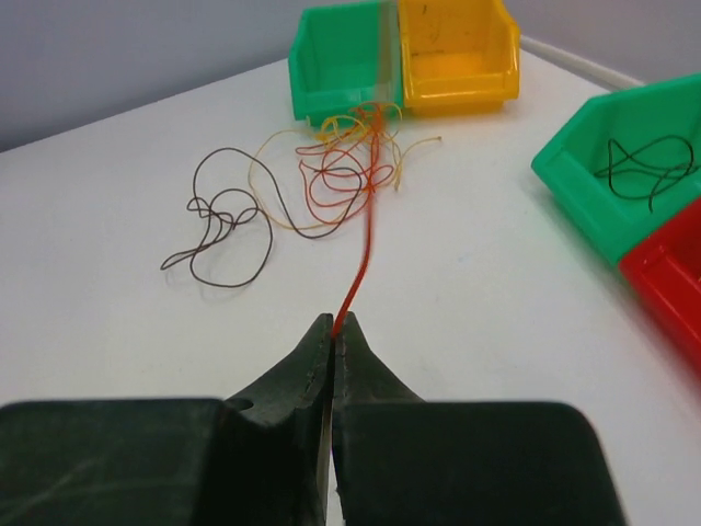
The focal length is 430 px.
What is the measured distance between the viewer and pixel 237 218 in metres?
0.398

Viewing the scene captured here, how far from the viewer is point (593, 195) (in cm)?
31.5

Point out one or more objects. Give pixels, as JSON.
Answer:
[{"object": "orange-red wire", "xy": [367, 235]}]

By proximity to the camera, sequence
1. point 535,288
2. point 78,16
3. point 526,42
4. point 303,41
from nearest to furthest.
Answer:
point 535,288
point 303,41
point 78,16
point 526,42

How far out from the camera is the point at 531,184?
15.48 inches

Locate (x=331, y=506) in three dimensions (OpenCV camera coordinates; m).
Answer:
(-0.003, 0.039, 0.070)

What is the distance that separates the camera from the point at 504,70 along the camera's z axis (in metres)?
0.458

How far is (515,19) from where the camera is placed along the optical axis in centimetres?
62.5

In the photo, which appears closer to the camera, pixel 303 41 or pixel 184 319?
pixel 184 319

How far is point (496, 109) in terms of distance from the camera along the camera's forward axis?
483 millimetres

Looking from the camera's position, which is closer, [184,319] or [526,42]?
[184,319]

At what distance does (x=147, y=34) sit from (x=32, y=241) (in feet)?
1.076

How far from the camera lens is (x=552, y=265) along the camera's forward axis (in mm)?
329

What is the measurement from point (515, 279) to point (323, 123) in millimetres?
279

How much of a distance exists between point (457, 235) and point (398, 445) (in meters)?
0.344

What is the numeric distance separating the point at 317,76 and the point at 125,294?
0.360m

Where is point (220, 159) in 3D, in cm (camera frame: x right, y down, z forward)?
(-14.9, -12.1, 48.8)

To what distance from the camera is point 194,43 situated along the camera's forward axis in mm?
611
